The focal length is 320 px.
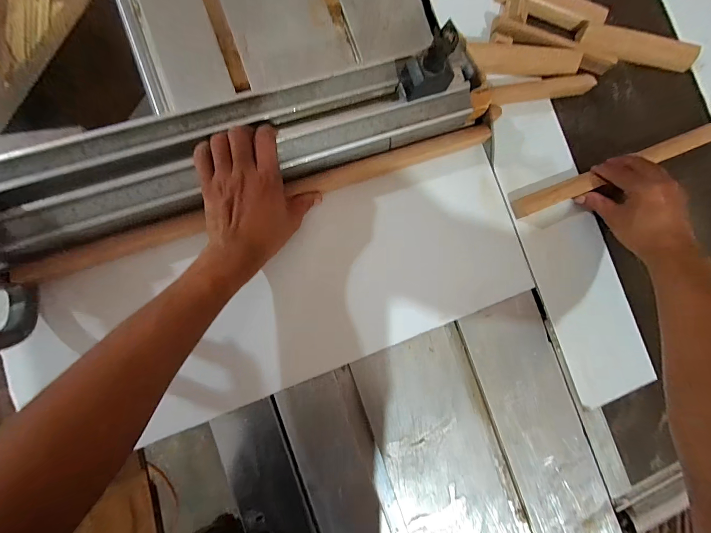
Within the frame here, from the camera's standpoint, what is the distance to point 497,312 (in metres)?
0.419

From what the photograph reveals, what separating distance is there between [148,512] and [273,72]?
560 millimetres

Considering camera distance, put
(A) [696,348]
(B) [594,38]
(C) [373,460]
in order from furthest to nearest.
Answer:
(B) [594,38] → (C) [373,460] → (A) [696,348]

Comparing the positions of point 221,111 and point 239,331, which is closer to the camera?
point 221,111

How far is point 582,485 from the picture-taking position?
16.42 inches

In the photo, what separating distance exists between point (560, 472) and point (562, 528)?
69 millimetres

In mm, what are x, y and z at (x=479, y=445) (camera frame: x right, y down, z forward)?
(158, 225, 406)

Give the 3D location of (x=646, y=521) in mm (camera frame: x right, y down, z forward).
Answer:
(409, 357, 450)

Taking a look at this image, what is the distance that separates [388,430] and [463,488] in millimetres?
120

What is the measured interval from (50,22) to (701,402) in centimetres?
203.1

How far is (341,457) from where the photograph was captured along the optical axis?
384 millimetres

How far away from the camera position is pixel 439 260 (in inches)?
15.78

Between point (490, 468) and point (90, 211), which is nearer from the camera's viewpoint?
point (90, 211)

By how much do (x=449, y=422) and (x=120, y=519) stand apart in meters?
0.415

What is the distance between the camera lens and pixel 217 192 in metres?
0.308

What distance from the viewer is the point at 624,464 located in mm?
428

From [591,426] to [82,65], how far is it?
1.364 metres

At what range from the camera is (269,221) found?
1.062 ft

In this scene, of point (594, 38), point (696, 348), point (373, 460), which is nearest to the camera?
point (696, 348)

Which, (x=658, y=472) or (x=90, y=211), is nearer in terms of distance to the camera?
(x=90, y=211)

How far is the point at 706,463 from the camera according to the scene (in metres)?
0.257

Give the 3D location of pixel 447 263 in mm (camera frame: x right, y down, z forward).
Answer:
(117, -5, 403)

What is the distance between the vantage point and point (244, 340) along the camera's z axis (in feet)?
1.227
